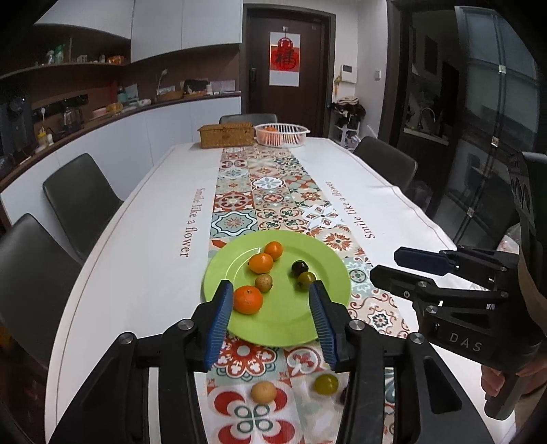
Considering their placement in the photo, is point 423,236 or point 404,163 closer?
point 423,236

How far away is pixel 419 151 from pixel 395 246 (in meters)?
2.120

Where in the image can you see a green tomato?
(306, 280)

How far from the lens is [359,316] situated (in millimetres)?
271

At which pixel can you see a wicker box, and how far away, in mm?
[226, 135], 879 mm

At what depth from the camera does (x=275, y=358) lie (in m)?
0.225

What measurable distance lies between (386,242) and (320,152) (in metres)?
0.608

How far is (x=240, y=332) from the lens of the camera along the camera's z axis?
0.773 ft

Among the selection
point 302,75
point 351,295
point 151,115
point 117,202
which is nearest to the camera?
point 351,295

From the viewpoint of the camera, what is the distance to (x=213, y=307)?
0.311ft

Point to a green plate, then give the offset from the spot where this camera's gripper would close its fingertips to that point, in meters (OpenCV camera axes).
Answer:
(291, 324), offset (0.026, 0.086, 0.123)

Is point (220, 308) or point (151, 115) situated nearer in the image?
point (220, 308)

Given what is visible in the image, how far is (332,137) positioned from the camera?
208.5cm

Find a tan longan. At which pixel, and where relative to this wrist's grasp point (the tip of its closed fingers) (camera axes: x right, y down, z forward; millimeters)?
[263,282], offset (-10, 36, 156)

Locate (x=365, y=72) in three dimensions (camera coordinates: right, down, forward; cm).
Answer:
(97.7, -164.6, 153.2)

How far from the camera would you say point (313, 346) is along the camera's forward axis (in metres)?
0.238

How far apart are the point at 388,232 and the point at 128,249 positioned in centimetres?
57.3

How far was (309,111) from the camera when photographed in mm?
2112

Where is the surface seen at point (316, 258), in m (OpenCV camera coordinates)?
(0.077, 0.044, 0.347)

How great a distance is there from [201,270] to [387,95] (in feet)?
6.551

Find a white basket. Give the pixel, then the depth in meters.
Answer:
(281,135), 0.869 meters

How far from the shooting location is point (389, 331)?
24.6 centimetres
